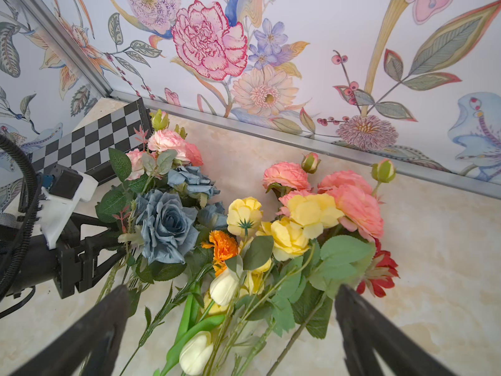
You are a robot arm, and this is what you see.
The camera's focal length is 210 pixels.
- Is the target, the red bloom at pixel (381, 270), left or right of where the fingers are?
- right
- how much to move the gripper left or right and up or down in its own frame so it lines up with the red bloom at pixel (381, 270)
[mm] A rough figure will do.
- 179 millimetres right and 116 millimetres down
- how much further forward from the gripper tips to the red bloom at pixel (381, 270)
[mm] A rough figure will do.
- 120 millimetres
